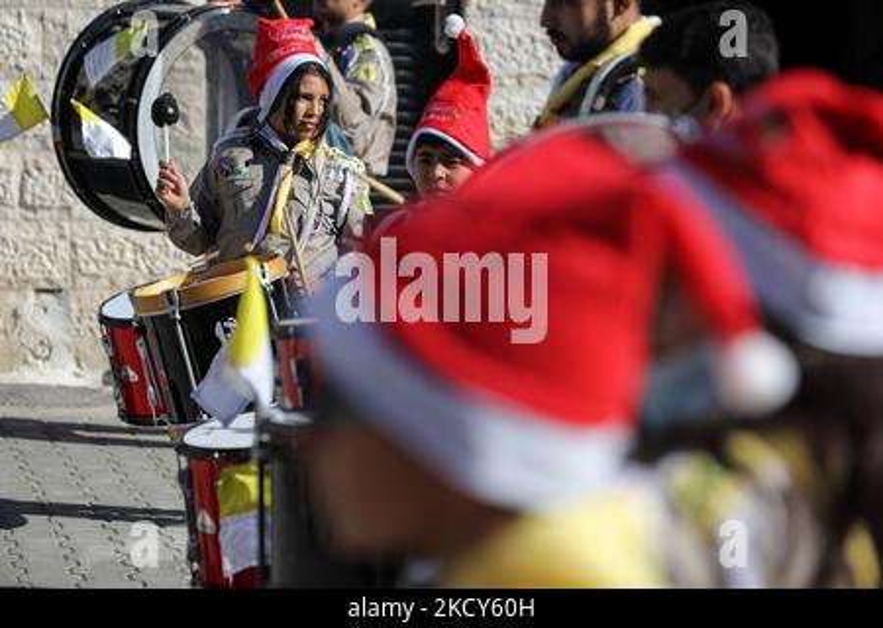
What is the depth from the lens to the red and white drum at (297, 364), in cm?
701.8
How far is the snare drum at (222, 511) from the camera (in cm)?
830.4
